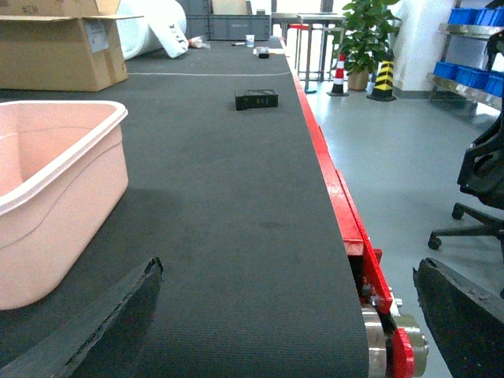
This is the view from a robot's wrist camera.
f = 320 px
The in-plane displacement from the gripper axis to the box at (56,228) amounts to 23.1 cm left and 13.2 cm down.
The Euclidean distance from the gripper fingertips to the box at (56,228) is 33.1 cm.
